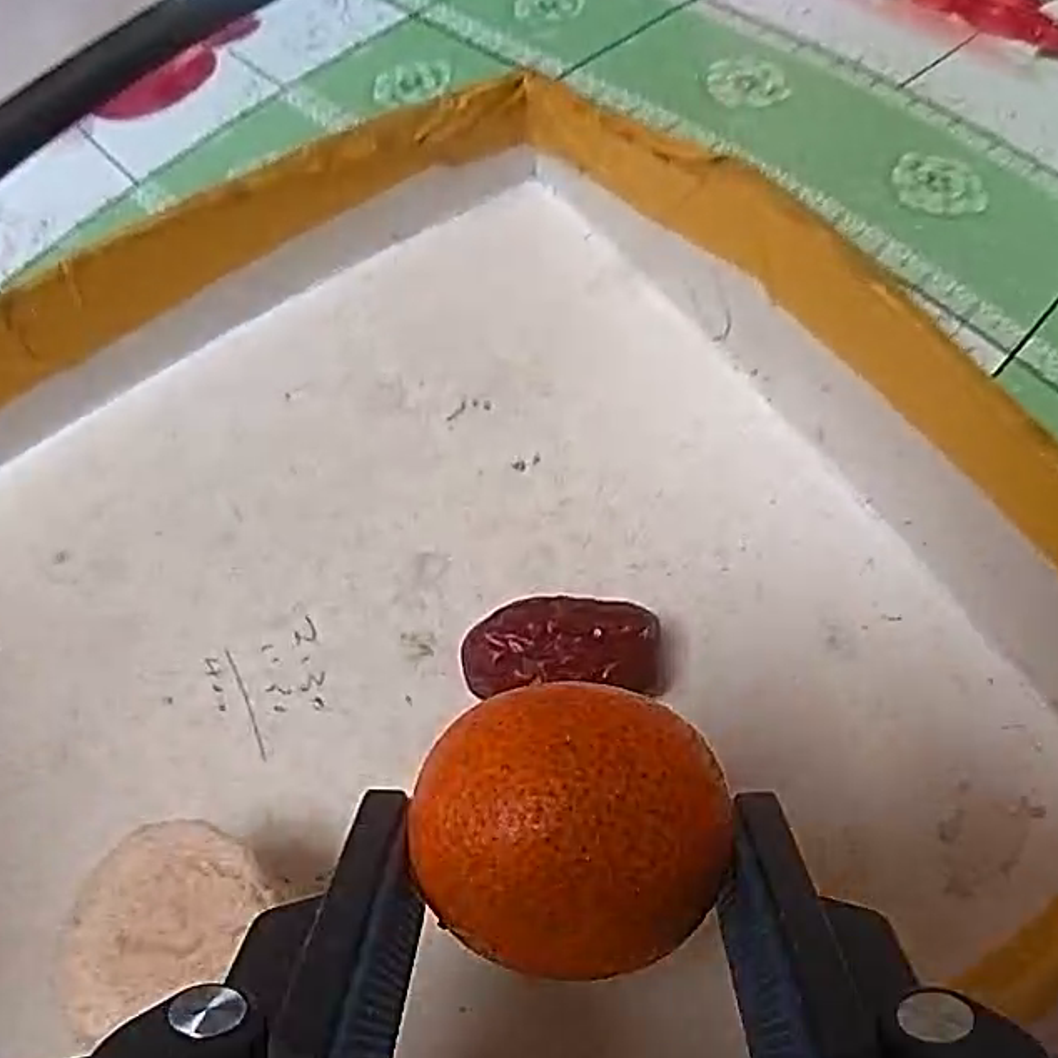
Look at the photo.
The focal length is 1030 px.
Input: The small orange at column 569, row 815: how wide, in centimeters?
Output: 3.5 centimeters
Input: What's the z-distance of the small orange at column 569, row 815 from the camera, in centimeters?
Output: 9.9 centimeters
